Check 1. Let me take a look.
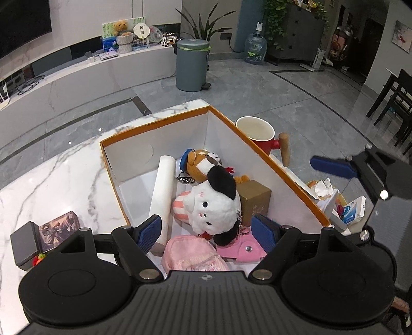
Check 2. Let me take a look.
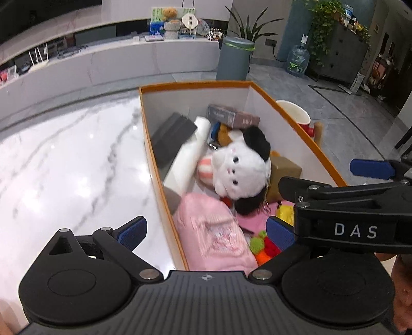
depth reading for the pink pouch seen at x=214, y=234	0.21 meters
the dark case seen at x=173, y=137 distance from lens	0.25 meters
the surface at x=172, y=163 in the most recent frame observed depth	0.25 meters
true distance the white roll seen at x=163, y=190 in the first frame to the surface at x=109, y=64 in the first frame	1.24 meters
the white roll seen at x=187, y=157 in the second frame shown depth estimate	0.25 meters
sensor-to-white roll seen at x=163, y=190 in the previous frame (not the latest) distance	0.27 meters
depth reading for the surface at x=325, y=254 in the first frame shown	0.06 meters
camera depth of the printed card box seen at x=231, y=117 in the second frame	0.27 meters
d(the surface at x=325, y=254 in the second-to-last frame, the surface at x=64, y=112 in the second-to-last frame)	1.54 meters
